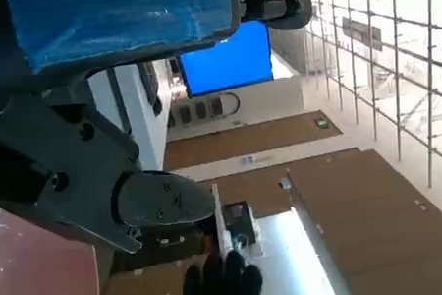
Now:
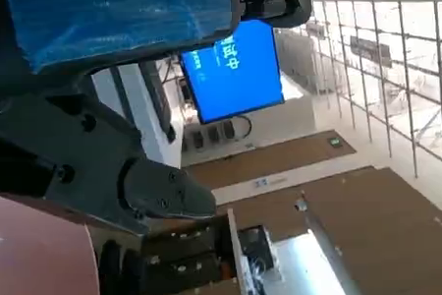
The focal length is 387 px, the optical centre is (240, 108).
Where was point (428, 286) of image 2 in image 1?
[404, 265]
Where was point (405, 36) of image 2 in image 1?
[397, 20]
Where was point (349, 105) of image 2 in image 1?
[337, 87]
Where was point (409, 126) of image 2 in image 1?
[395, 110]
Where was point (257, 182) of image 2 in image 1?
[243, 159]
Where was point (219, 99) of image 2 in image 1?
[208, 74]
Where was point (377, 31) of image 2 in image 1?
[370, 14]
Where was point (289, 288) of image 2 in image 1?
[269, 263]
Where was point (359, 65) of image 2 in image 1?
[349, 47]
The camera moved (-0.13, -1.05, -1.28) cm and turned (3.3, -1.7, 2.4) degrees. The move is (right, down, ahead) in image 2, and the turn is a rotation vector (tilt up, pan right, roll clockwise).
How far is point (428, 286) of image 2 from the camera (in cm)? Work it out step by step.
In image 1: (404, 265)
Lens distortion: small
Corrected for the turn = (404, 265) rotated by (-3.3, 1.7, -2.4) degrees = (429, 286)
Shift in x = 429 - 428 = 1 px, too small to triangulate
Depth by eye: about 235.5 cm
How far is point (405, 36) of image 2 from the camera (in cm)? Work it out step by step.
In image 1: (397, 20)
Lens distortion: small
Corrected for the turn = (397, 20) rotated by (-3.3, 1.7, -2.4) degrees = (405, 36)
Shift in x = 405 - 405 = 0 px, too small to triangulate
Depth by eye: about 378.6 cm
